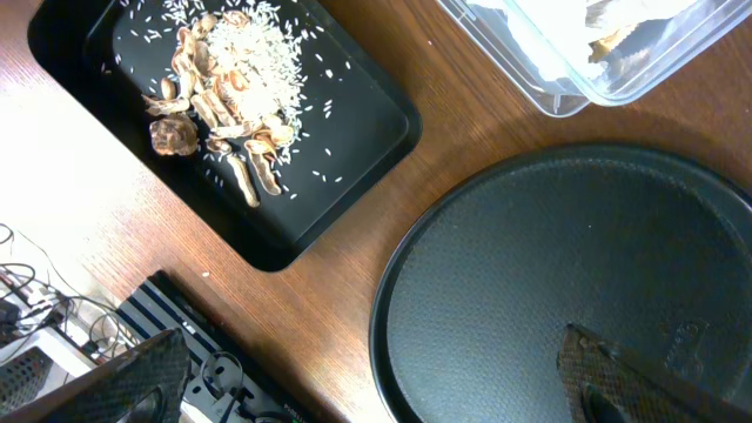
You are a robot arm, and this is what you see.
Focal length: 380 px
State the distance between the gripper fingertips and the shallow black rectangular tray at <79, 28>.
38.1 cm.
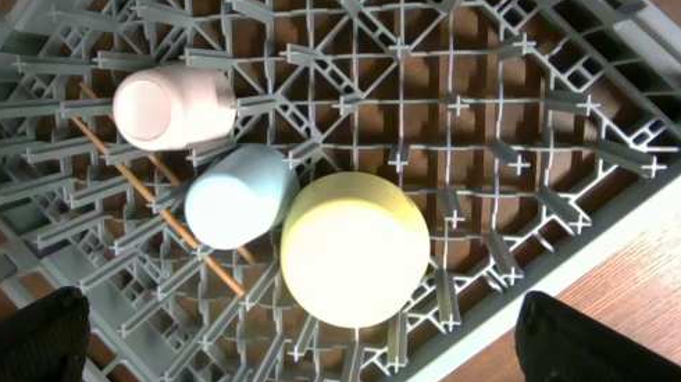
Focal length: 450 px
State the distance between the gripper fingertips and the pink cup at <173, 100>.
24.9 cm.
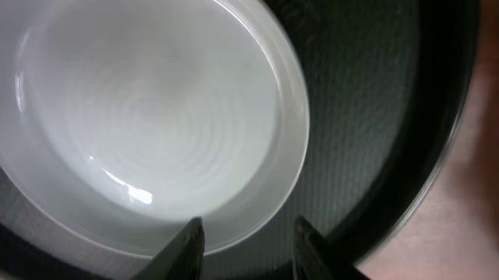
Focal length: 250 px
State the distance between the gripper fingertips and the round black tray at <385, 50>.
12.4 cm.
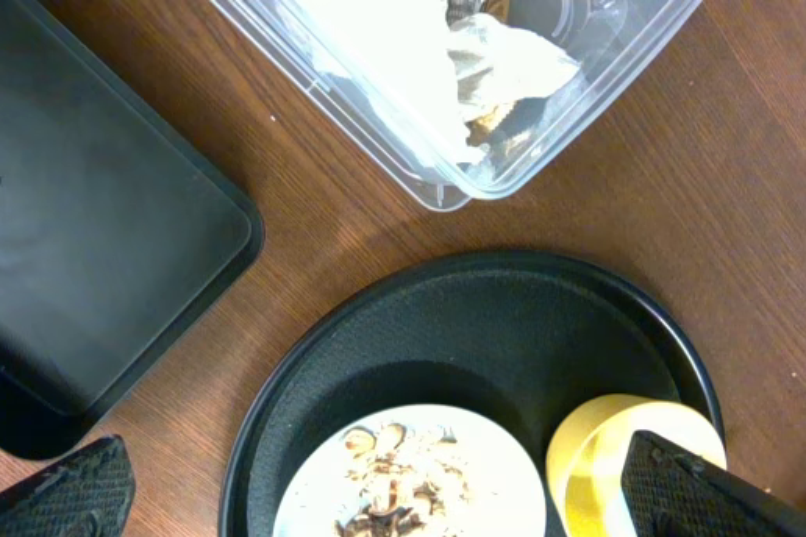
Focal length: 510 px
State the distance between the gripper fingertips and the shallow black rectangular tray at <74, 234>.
27.2 cm.
